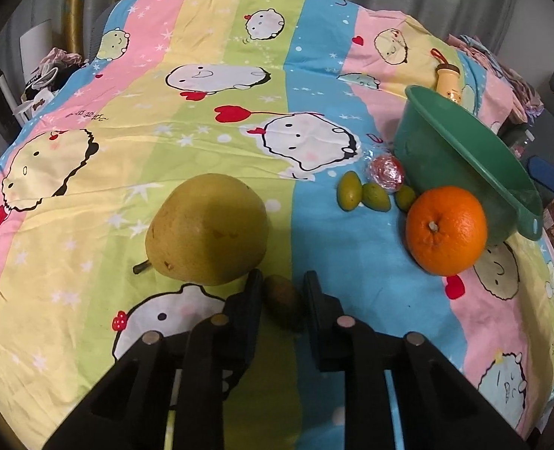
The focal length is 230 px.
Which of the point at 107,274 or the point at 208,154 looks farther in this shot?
the point at 208,154

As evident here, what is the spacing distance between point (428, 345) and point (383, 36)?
0.547m

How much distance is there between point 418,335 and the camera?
0.213 feet

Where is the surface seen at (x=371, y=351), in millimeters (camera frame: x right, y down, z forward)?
(30, 41, 61)

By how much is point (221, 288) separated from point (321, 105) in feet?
0.859

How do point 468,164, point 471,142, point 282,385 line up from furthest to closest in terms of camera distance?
point 471,142
point 468,164
point 282,385

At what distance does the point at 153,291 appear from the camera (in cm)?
11.1

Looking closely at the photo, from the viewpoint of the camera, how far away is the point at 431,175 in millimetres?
155

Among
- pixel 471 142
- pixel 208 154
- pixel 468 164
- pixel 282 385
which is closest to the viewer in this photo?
pixel 282 385

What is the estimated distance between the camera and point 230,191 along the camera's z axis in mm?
98

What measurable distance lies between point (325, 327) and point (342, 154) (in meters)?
0.173

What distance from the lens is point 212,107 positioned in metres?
0.230

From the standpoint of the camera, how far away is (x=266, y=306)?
0.367 ft

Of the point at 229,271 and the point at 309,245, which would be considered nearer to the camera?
the point at 229,271

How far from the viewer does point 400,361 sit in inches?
2.45

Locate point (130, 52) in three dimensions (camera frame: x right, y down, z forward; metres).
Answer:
(-0.316, -0.358, 0.302)

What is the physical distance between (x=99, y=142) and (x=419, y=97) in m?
0.363

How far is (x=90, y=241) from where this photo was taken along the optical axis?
11.7cm

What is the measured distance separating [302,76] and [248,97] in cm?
15.7

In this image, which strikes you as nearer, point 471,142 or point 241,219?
point 241,219

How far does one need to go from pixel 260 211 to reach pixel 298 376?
0.272 feet

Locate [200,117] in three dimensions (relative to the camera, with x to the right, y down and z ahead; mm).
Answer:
(-81, -113, 213)

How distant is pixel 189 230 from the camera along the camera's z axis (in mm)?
87
